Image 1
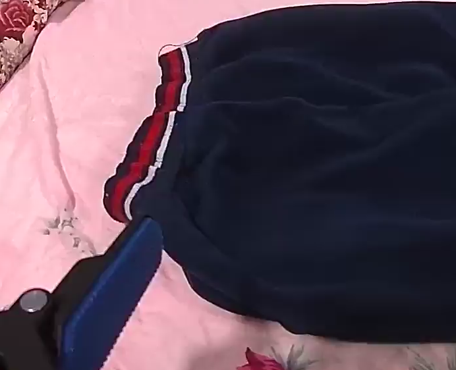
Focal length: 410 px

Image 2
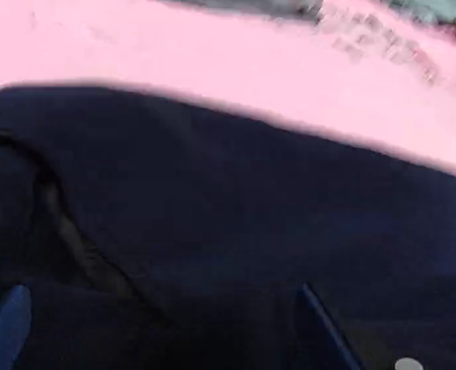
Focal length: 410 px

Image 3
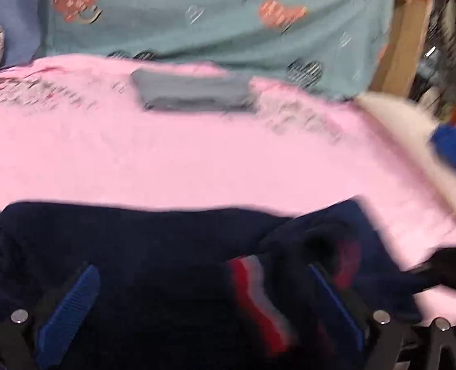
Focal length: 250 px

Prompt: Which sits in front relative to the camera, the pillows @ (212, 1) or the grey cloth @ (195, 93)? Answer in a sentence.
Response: Measured from the camera, the closer of the pillows @ (212, 1) and the grey cloth @ (195, 93) is the grey cloth.

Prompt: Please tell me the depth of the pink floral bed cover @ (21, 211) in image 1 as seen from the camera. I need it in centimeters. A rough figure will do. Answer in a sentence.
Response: The range from the camera to the pink floral bed cover @ (21, 211) in image 1 is 31 centimetres.

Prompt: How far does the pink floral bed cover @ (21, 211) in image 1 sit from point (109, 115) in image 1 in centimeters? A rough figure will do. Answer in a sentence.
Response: The vector from point (109, 115) in image 1 to the pink floral bed cover @ (21, 211) in image 1 has a length of 13 centimetres.

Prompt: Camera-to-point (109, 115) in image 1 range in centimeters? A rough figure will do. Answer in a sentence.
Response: Relative to the camera, point (109, 115) in image 1 sits at a depth of 37 centimetres.

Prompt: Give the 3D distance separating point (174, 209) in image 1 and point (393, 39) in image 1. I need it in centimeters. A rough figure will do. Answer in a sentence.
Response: Point (393, 39) in image 1 lies at a distance from point (174, 209) in image 1 of about 26 centimetres.

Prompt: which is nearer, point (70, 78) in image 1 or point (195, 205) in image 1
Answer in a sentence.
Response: Between point (70, 78) in image 1 and point (195, 205) in image 1, the one closer to the camera is point (195, 205) in image 1.

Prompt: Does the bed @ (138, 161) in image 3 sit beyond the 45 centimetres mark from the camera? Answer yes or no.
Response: No

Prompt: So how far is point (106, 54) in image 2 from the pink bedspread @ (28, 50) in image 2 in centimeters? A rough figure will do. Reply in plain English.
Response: Straight-line distance, point (106, 54) in image 2 to the pink bedspread @ (28, 50) in image 2: 7 centimetres.

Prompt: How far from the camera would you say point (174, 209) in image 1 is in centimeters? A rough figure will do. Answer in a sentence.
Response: Measured from the camera, point (174, 209) in image 1 is 24 centimetres away.

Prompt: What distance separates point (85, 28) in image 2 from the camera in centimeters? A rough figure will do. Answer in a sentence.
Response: The camera's distance to point (85, 28) in image 2 comes out to 34 centimetres.

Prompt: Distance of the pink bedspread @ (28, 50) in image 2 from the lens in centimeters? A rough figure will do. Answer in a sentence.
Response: The distance from the camera to the pink bedspread @ (28, 50) in image 2 is 29 centimetres.

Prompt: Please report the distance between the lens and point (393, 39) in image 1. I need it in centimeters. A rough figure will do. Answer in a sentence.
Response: Point (393, 39) in image 1 has a depth from the camera of 34 centimetres.

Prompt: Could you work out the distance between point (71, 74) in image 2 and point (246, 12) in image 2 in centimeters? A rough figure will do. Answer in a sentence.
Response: The direct distance between point (71, 74) in image 2 and point (246, 12) in image 2 works out to 28 centimetres.

